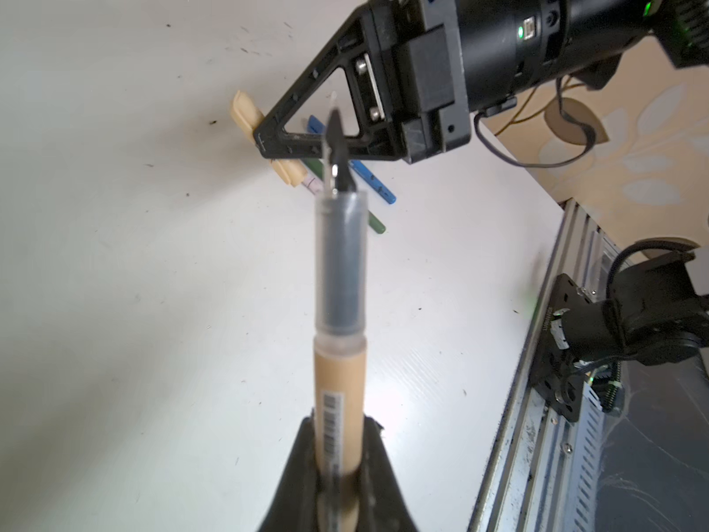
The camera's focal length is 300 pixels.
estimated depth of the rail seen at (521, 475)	31 cm
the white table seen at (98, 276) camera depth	21 cm
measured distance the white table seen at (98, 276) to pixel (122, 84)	18 cm
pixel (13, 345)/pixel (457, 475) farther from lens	pixel (457, 475)
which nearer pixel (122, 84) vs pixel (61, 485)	pixel (61, 485)
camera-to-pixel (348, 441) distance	7 cm
